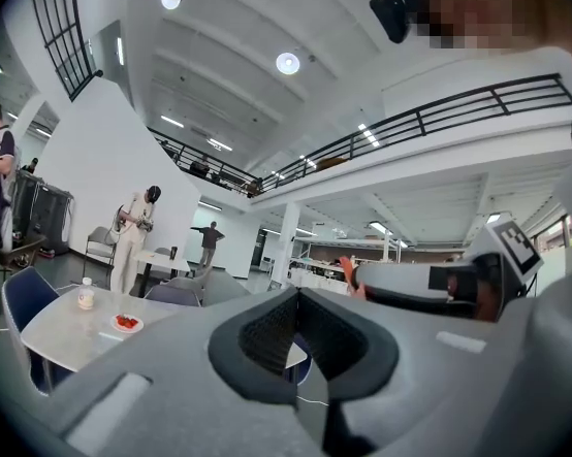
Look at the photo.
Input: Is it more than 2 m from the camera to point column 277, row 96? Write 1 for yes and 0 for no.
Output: 1
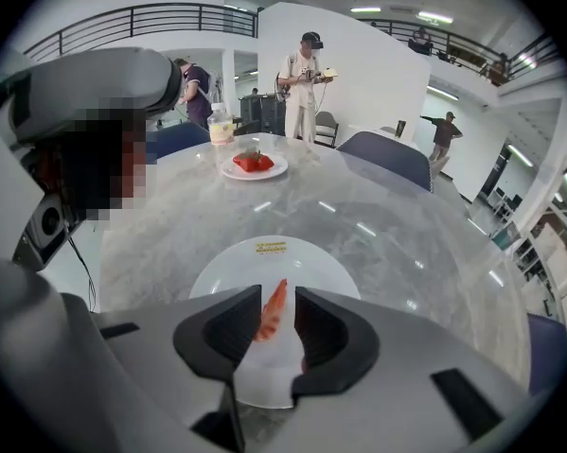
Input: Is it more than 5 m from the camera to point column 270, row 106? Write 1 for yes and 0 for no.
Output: 0
